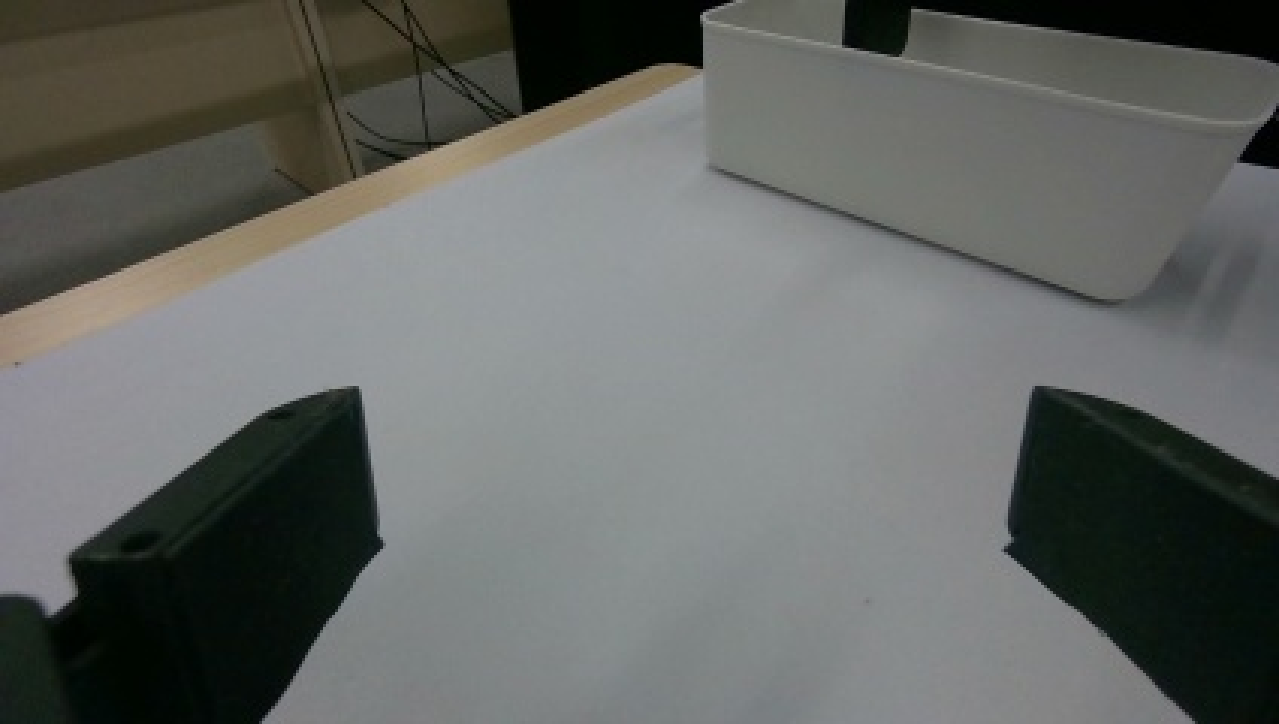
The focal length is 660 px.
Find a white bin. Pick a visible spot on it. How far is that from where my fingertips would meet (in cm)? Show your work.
Where the fingertips would meet: pixel (694, 405), depth: about 11.4 cm
White bin: pixel (978, 143), depth: about 32.0 cm
Forward = object depth - fingertip depth = 32.0 - 11.4 = 20.6 cm
Right of the fingertips: about 15.7 cm
Down from the fingertips: about -11.5 cm
Straight-line distance = sqrt(forward^2 + right^2 + down^2) = sqrt(20.6^2 + 15.7^2 + (-11.5)^2) = 28.3 cm
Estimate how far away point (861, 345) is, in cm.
30.9
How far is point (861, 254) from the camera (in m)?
0.369
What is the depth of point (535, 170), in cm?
45.7
